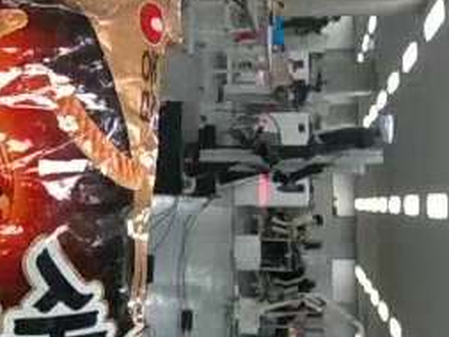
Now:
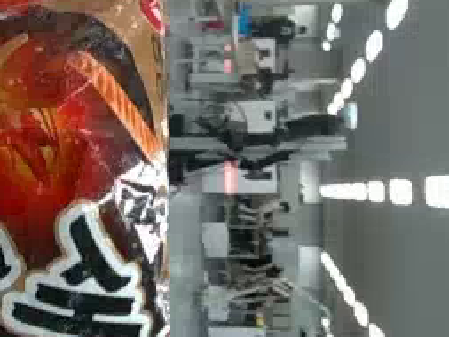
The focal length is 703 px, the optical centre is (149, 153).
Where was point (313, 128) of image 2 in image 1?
[347, 141]
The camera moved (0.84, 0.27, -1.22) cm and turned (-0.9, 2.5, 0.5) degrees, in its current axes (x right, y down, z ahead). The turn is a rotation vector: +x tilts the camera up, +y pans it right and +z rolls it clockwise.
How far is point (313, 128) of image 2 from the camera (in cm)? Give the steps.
In image 1: (347, 141)
Lens distortion: small
With the camera's turn undone = (347, 141) rotated by (0.9, -2.5, -0.5) degrees = (314, 129)
Parallax in x = 314 - 313 = 1 px, too small to triangulate
Estimated depth ~ 390.1 cm
